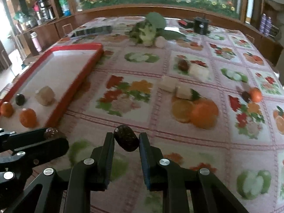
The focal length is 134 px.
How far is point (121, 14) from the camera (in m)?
1.08
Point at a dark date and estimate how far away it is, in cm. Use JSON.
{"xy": [127, 137], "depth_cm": 11.9}
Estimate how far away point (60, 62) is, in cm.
34.0
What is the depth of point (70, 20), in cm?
120.1
